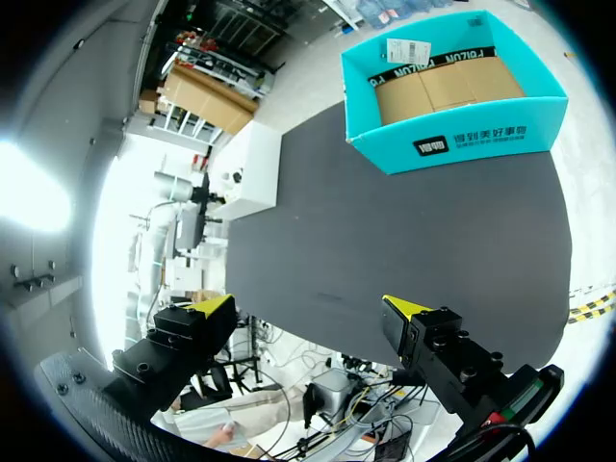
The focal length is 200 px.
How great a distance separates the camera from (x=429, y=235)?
0.33 meters

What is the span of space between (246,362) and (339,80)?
129.02 inches

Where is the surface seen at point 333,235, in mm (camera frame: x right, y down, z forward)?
(62, 22, 500)

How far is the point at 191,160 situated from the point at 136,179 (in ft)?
5.21

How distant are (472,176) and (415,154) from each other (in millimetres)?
123

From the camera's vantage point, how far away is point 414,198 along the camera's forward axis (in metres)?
0.37

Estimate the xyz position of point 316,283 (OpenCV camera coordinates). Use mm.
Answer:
(20, 148, 513)

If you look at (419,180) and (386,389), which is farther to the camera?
(386,389)

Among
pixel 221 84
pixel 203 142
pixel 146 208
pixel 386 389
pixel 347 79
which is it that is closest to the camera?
pixel 347 79

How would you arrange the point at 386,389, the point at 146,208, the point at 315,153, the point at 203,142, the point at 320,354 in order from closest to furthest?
the point at 315,153 < the point at 386,389 < the point at 320,354 < the point at 146,208 < the point at 203,142

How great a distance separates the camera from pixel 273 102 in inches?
103.12

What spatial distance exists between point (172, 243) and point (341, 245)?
9.687 ft

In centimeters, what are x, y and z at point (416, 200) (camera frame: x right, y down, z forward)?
(21.3, -5.1, 36.2)

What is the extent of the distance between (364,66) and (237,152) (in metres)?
0.60

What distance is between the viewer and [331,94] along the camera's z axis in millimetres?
1759

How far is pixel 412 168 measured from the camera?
366 mm

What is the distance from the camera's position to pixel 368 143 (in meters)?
0.31

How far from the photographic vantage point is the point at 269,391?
1159mm

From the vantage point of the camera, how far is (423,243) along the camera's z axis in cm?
34.0

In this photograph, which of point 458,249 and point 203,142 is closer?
point 458,249

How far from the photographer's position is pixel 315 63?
2095 mm

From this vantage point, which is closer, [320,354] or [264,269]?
[264,269]

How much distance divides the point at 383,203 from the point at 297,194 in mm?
288
